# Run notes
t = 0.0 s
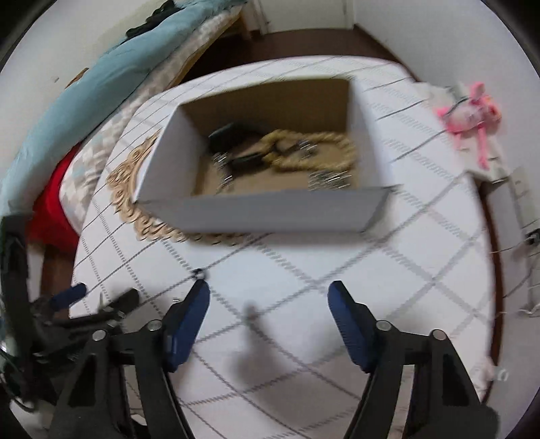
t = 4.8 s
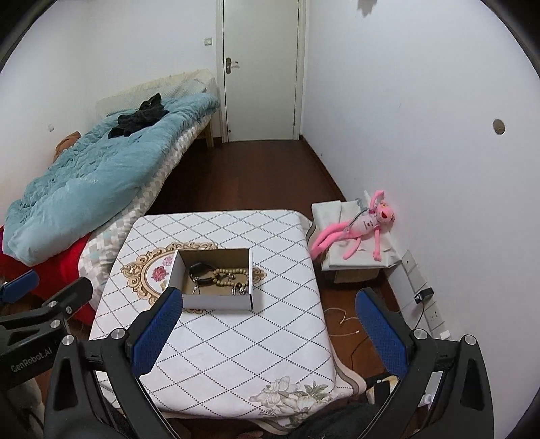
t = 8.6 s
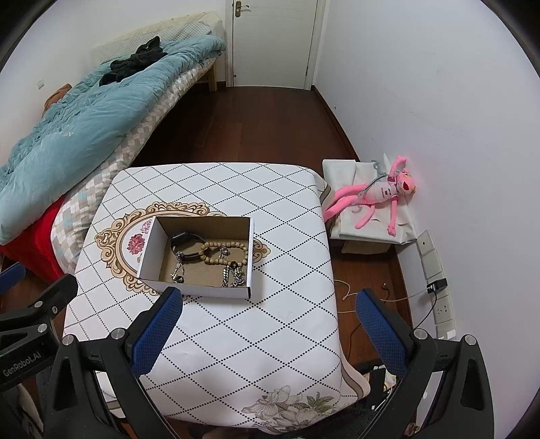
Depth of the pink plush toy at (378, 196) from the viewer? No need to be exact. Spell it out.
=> Seven hundred fifty-six millimetres
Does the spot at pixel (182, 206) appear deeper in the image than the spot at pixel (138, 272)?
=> Yes
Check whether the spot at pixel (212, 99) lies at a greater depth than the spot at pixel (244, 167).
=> Yes
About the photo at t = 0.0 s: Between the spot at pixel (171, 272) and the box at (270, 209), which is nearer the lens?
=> The box at (270, 209)
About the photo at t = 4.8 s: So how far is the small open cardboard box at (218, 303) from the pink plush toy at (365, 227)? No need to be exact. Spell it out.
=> Seven hundred forty-seven millimetres
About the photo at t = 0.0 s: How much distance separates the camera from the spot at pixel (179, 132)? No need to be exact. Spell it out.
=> One hundred eighty-one millimetres
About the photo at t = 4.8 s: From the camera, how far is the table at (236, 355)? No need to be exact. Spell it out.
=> Three hundred fifty-two millimetres
